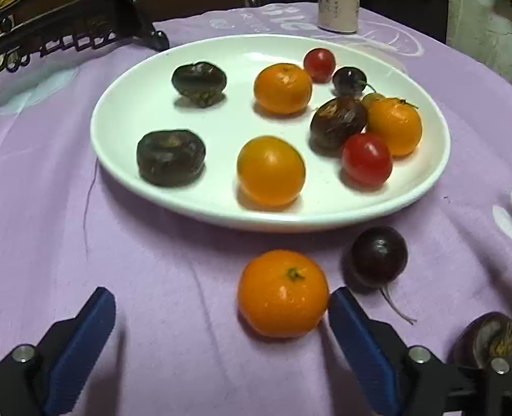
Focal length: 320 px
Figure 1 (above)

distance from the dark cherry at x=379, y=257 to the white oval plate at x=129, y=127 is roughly 0.18 m
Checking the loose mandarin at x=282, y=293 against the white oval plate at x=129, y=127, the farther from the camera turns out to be the white oval plate.
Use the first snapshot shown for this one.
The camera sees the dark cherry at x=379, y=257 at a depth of 0.13 m.
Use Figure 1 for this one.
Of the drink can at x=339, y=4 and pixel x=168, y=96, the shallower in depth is pixel x=168, y=96.
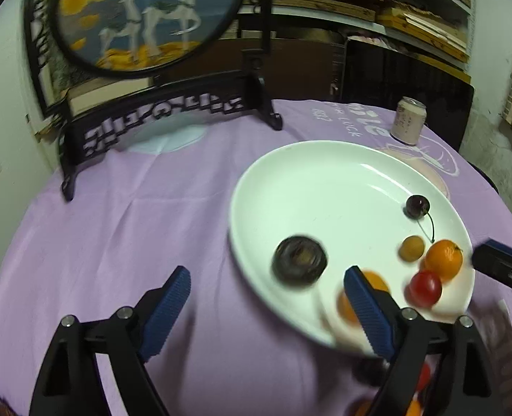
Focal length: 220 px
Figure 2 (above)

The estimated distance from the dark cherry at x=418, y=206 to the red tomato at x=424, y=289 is 0.11 m.
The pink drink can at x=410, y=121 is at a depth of 0.33 m.
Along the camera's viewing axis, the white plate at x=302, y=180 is 0.25 m out.
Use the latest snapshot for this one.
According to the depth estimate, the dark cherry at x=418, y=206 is 0.20 m from the camera.
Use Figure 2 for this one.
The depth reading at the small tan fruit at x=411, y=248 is 0.17 m.
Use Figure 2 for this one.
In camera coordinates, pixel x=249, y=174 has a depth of 0.21 m.
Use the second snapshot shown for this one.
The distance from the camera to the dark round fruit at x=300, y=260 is 0.15 m.
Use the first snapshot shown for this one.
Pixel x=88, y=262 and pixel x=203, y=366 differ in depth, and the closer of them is pixel x=203, y=366.
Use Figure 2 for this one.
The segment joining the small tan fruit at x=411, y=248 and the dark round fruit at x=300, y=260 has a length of 0.11 m.
